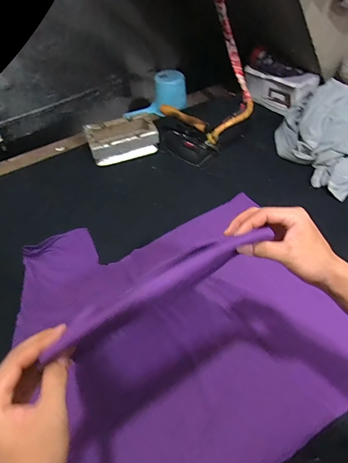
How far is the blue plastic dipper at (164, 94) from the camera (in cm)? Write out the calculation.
Opposite edges: (123, 116), (184, 75)
Actual span parallel to the image plane ≈ 28.5 cm
Apparent span = √((184 - 123)² + (116 - 75)²) = 73 px
Focal length ≈ 320 px
Depth = focal length × actual span / apparent span = 320 × 28.5 / 73 = 124.9 cm
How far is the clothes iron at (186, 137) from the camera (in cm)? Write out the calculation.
Opposite edges: (162, 105), (200, 166)
Actual span parallel to the image plane ≈ 22.8 cm
Apparent span = √((200 - 162)² + (166 - 105)²) = 72 px
Depth = focal length × actual span / apparent span = 320 × 22.8 / 72 = 101.3 cm
